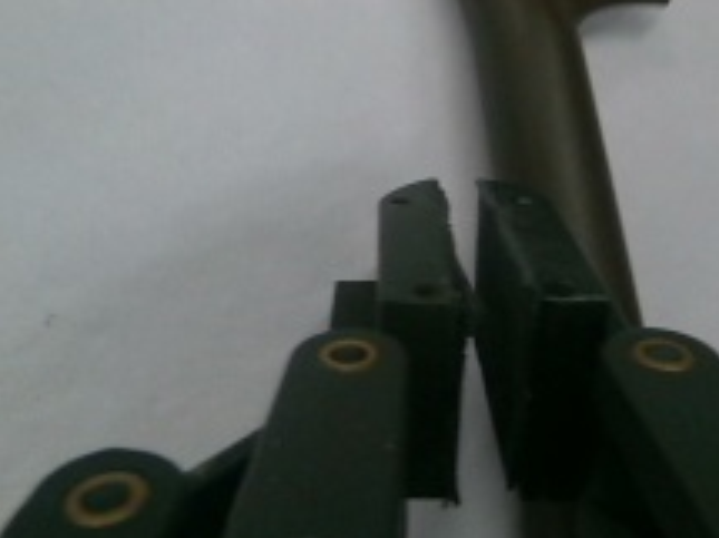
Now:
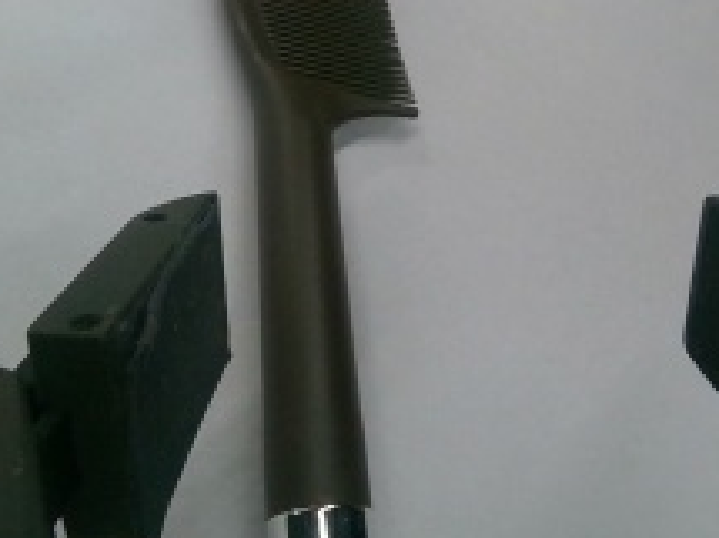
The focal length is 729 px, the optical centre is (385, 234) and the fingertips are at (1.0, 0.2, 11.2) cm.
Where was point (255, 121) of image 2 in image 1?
[465, 16]
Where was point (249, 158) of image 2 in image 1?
[464, 72]
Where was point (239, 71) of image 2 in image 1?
out of view
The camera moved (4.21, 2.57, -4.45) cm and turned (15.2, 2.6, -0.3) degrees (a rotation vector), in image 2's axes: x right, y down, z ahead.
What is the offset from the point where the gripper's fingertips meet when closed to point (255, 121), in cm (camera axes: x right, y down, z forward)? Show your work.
Same point in image 1: (465, 16)
Lens distortion: small
Corrected for the turn = (465, 16) rotated by (-15.2, -2.6, 0.3) degrees = (429, 216)
Parallax in x = 429 - 255 = 174 px
Pixels from centre = 429 - 385 = 44 px
Depth = (focal length · move right - pixels from centre · move ahead) / parallax = (729 · 4.21 - 44 · (-4.45)) / 174 = (3069.09 - (-195.8)) / 174 = 3264.89 / 174 = 18.8 cm
Right of the camera = (x - centre x) · depth / focal length = (255 - 385) · 18.8 / 729 = -3.4 cm
Down from the camera = (y - centre y) · depth / focal length = (121 - 234) · 18.8 / 729 = -2.9 cm
From the fingertips = (right, down, depth) - fingertips = (-3.4, -2.9, 18.8) - (1.0, 0.2, 11.2) = (-4.4, -3.1, 7.6) cm
Between the fingers? no
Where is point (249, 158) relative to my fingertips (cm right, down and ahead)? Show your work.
Same point in image 1: (464, 72)
Lens distortion: small
Corrected for the turn = (464, 72) rotated by (-15.2, -2.6, 0.3) degrees = (429, 269)
Parallax in x = 429 - 249 = 180 px
Pixels from centre = 429 - 385 = 44 px
Depth = (focal length · move right - pixels from centre · move ahead) / parallax = (729 · 4.21 - 44 · (-4.45)) / 180 = (3069.09 - (-195.8)) / 180 = 3264.89 / 180 = 18.1 cm
Right of the camera = (x - centre x) · depth / focal length = (249 - 385) · 18.1 / 729 = -3.4 cm
Down from the camera = (y - centre y) · depth / focal length = (158 - 234) · 18.1 / 729 = -1.9 cm
From the fingertips = (right, down, depth) - fingertips = (-3.4, -1.9, 18.1) - (1.0, 0.2, 11.2) = (-4.4, -2.1, 6.9) cm
Between the fingers? no
